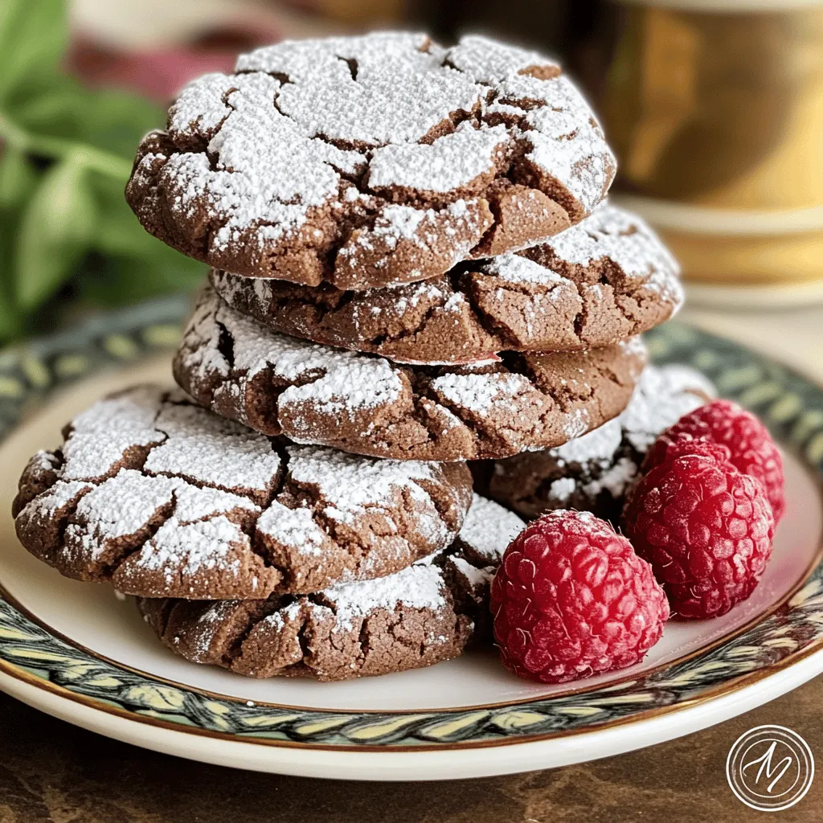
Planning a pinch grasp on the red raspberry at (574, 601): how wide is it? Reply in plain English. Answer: About 22 millimetres across.
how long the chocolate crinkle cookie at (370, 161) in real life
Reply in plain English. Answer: It's 61 millimetres long.
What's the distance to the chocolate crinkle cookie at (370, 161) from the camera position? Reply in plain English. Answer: About 218 millimetres from the camera.
